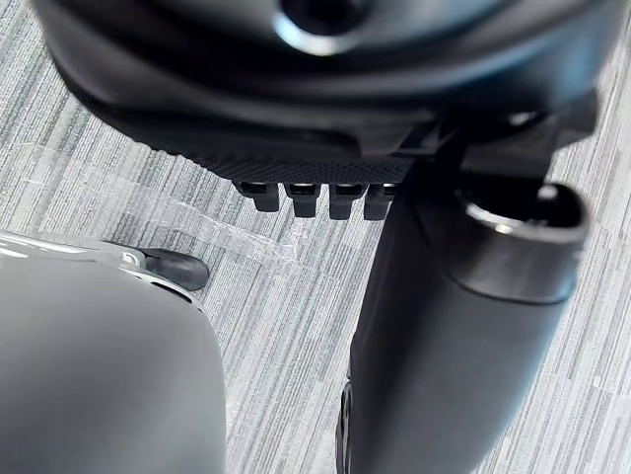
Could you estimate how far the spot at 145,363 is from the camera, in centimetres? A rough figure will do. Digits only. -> 17
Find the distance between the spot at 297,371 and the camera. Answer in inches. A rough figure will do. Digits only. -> 25
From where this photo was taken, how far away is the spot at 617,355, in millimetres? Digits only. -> 990
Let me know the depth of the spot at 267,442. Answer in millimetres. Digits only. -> 625
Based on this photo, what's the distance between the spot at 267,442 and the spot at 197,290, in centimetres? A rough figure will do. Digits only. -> 36
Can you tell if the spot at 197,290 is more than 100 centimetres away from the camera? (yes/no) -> no
